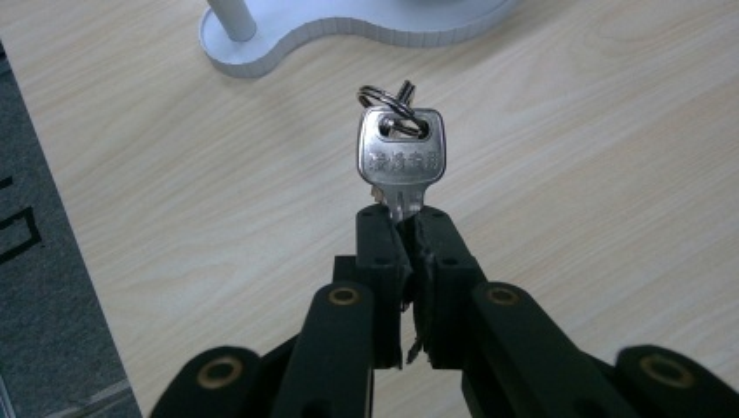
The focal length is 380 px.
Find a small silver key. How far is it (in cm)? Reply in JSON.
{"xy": [401, 161], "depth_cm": 11.5}
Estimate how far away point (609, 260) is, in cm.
22.8
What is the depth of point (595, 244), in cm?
23.1
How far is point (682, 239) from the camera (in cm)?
23.0
